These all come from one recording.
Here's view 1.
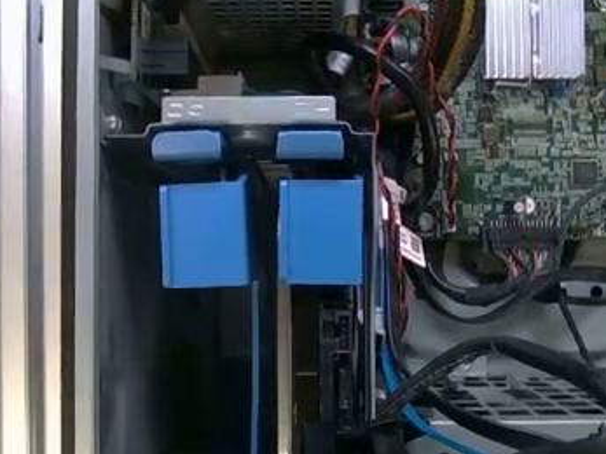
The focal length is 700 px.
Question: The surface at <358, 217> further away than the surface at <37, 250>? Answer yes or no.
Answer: No.

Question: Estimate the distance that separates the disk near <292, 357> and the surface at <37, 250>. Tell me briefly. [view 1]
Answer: Somewhere around 19.5 centimeters.

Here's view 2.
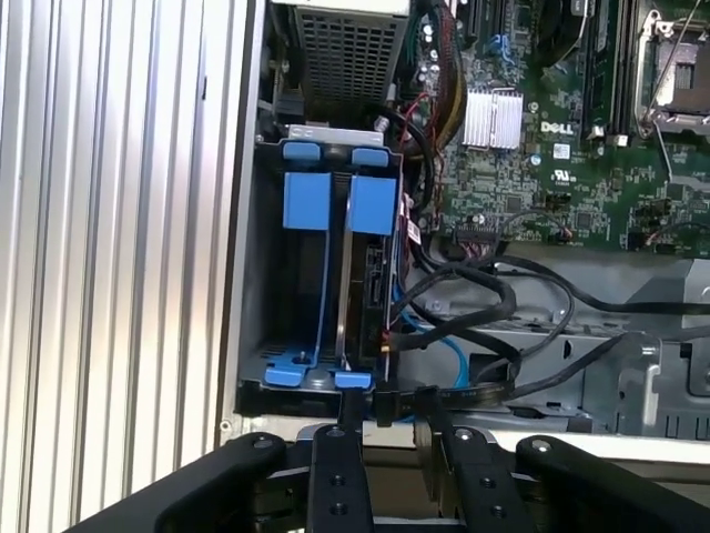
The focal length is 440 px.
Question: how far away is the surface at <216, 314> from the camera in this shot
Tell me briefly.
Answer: About 35.6 centimeters from the camera.

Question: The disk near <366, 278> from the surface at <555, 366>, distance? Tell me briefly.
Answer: Somewhere around 14.3 centimeters.

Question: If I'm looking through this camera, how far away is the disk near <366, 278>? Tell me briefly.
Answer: Maybe 21.0 centimeters.

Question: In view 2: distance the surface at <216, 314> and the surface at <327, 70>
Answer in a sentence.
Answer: I get 20.6 centimeters.

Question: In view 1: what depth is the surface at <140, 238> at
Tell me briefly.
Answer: Roughly 20.2 centimeters.

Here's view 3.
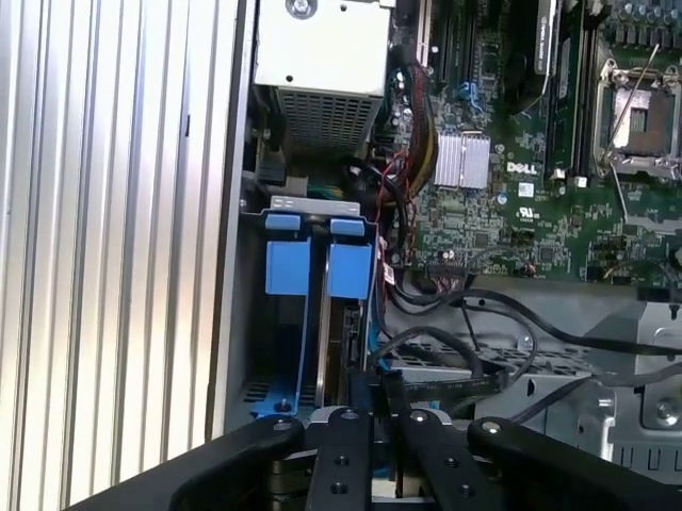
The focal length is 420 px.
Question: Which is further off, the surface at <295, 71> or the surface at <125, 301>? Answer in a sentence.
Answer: That's the surface at <125, 301>.

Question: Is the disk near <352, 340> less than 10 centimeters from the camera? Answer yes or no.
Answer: No.

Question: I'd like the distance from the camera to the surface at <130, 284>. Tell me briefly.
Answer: Roughly 35.2 centimeters.

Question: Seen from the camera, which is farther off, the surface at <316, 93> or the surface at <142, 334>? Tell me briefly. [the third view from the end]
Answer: Looks like the surface at <316, 93>.

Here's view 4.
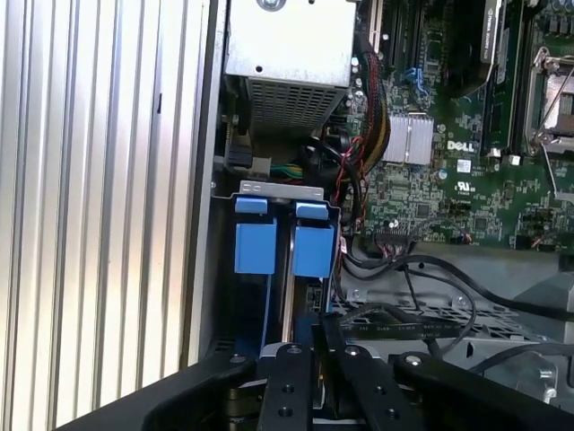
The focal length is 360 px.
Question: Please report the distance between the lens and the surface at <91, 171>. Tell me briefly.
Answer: Close to 32.7 centimeters.

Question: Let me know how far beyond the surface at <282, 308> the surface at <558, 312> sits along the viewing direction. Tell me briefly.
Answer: 6.4 centimeters, approximately.

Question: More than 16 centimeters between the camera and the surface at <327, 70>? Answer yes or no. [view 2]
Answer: Yes.

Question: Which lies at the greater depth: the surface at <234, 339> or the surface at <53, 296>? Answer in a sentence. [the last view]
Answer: The surface at <53, 296> is the farther one.

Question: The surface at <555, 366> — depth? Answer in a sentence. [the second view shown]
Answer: I'd estimate 26.8 centimeters.

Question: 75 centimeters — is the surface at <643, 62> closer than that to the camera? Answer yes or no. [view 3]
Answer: Yes.

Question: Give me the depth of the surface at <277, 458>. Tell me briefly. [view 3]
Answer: About 9.5 centimeters from the camera.

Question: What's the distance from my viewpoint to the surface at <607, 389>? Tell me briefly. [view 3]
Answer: Approximately 22.0 centimeters.

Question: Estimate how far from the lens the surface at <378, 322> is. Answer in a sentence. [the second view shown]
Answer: It's roughly 20.5 centimeters from the lens.

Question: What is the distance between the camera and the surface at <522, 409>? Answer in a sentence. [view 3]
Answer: Its depth is about 27.6 centimeters.

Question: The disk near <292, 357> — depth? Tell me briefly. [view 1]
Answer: Roughly 18.2 centimeters from the viewpoint.

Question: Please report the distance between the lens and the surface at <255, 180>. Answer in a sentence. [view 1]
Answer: Its depth is about 18.3 centimeters.

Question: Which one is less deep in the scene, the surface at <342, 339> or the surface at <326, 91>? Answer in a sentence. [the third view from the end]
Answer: The surface at <342, 339> is in front.

